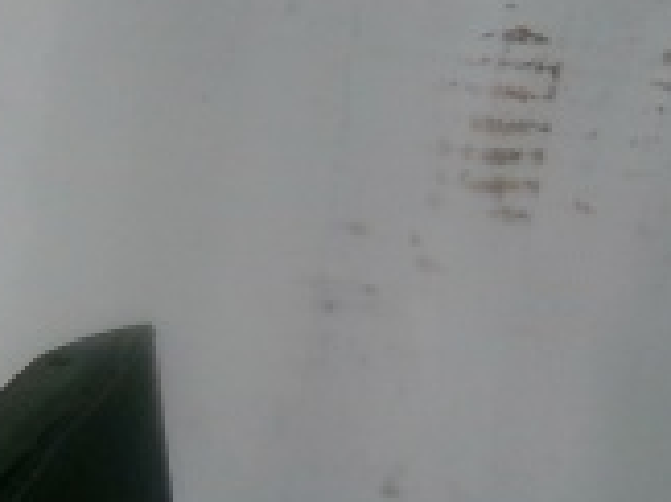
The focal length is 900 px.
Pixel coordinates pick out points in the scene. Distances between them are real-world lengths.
spatial distance point (483, 253) to point (314, 438): 9.7 centimeters.
spatial distance point (179, 273) to point (454, 397): 11.7 centimeters.
spatial distance point (413, 462) to point (43, 121): 19.4 centimeters.
viewer distance to point (43, 121): 36.0 centimeters.
point (179, 273) depth from viewpoint: 35.3 centimeters.
